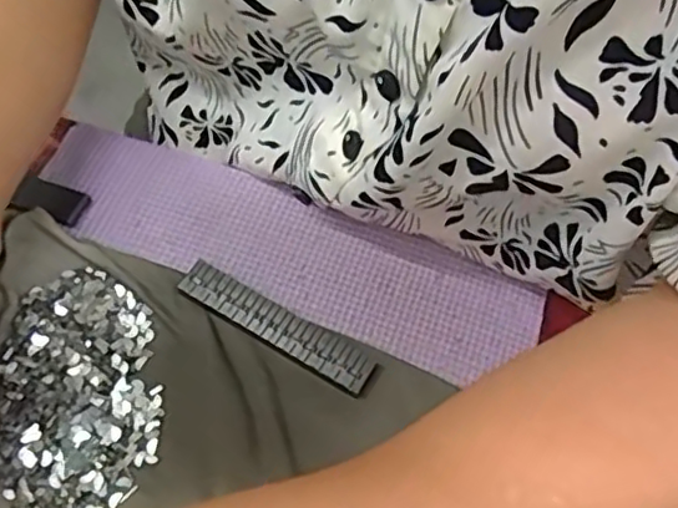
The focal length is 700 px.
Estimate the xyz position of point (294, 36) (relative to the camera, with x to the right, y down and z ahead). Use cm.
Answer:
(-1.8, -8.7, 28.1)

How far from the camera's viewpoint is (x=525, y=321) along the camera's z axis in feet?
1.138

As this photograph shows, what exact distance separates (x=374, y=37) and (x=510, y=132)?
0.062m

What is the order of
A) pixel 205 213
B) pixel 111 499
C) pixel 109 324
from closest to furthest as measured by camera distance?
pixel 111 499, pixel 109 324, pixel 205 213

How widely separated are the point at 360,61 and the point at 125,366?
0.172m

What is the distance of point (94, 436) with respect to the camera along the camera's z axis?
1.004ft

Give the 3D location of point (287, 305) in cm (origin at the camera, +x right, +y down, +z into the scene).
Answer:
(-2.6, 2.6, 34.7)

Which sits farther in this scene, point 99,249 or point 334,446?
point 99,249

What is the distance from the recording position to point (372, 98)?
11.18 inches

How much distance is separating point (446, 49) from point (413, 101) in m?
0.029

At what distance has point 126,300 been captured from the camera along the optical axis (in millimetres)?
335

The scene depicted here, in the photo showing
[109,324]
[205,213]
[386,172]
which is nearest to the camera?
[386,172]

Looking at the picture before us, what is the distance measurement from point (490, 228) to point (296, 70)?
11.3 cm

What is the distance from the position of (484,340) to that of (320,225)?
0.102 m

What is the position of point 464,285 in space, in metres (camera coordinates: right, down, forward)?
(0.064, 0.016, 0.353)

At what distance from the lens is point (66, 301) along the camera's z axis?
0.332 meters

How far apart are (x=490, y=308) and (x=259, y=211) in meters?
0.130

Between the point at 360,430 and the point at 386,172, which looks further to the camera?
the point at 360,430

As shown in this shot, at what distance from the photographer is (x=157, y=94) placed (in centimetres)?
40.1

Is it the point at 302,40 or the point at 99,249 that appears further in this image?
the point at 99,249

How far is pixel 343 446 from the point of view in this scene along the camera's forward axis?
1.021 ft

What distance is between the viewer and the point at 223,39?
31.9 centimetres

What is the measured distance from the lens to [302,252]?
1.184ft
